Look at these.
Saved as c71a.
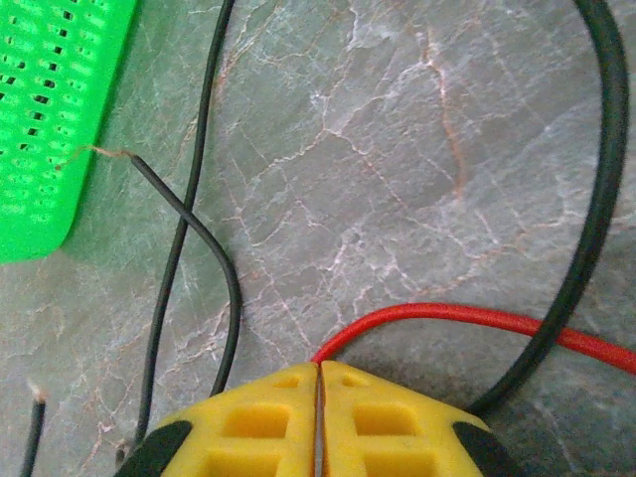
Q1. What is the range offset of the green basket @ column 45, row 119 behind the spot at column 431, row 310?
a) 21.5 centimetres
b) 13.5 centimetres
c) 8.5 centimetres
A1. c

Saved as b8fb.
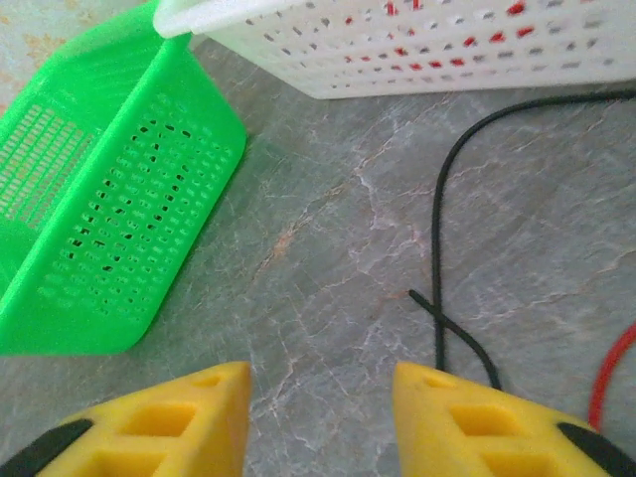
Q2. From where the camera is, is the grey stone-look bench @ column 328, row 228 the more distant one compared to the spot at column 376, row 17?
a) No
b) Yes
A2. b

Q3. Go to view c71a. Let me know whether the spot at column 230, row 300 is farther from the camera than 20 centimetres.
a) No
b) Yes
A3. a

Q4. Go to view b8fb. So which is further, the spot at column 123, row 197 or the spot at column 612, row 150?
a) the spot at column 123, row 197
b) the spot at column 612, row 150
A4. a

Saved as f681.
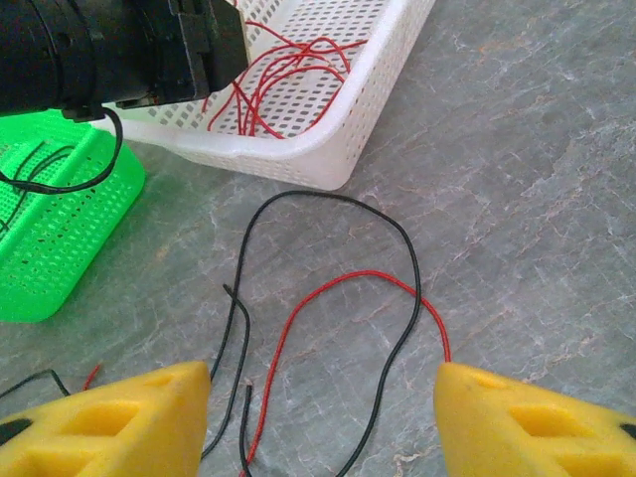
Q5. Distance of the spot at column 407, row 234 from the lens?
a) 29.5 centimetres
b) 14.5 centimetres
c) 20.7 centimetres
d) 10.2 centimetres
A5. a

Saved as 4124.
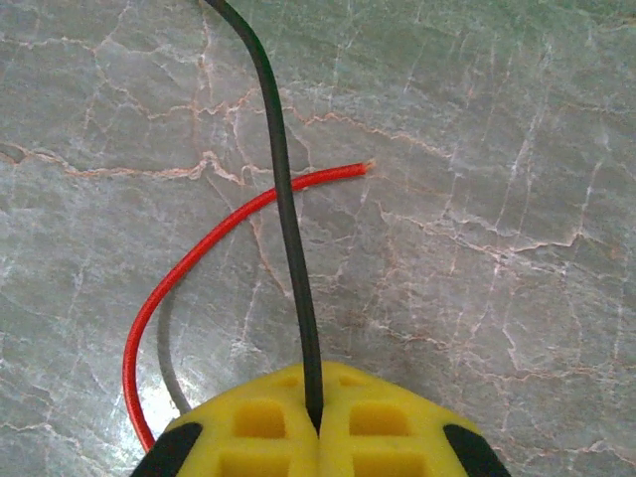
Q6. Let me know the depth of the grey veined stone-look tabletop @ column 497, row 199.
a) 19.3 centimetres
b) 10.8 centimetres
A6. b

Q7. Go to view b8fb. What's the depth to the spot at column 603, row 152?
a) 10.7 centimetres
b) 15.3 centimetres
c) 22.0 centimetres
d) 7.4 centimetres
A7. b

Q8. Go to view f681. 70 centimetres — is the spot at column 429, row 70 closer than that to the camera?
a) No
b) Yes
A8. b

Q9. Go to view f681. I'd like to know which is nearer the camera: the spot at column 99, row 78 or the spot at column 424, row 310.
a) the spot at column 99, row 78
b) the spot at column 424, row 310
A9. a

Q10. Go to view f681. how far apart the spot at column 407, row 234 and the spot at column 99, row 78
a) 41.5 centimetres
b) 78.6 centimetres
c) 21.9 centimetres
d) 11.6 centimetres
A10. c

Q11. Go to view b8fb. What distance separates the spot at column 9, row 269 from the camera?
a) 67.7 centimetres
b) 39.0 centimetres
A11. b

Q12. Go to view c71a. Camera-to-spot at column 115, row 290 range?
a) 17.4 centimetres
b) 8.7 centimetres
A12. a

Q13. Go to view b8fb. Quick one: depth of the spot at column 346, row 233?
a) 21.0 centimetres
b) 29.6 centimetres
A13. a

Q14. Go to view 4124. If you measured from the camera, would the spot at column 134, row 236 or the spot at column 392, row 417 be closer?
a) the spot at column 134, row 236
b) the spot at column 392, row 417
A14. b

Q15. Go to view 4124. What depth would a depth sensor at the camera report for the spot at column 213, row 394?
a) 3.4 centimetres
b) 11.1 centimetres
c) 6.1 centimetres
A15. b

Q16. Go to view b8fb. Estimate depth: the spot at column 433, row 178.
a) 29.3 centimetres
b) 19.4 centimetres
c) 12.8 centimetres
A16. b

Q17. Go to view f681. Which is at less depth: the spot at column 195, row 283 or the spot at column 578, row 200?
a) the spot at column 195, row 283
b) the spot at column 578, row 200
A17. b

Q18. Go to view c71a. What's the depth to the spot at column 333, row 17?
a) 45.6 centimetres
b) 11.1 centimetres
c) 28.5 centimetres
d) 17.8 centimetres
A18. b

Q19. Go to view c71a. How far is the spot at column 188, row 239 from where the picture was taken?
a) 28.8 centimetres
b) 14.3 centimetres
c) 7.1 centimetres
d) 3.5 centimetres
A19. b

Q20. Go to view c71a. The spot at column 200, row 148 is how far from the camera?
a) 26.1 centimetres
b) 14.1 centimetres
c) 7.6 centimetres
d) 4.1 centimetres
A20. b

